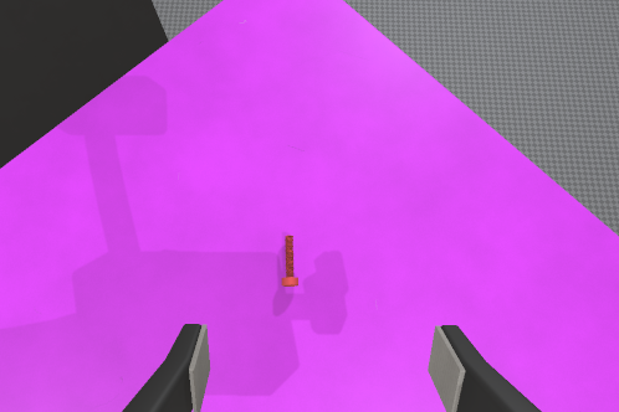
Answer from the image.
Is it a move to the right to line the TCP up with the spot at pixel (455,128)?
Yep
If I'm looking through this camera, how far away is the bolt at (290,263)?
Approximately 23 cm
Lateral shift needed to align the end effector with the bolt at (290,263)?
Left by 1 cm
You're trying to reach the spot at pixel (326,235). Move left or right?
Right
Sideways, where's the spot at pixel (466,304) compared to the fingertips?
Right by 9 cm
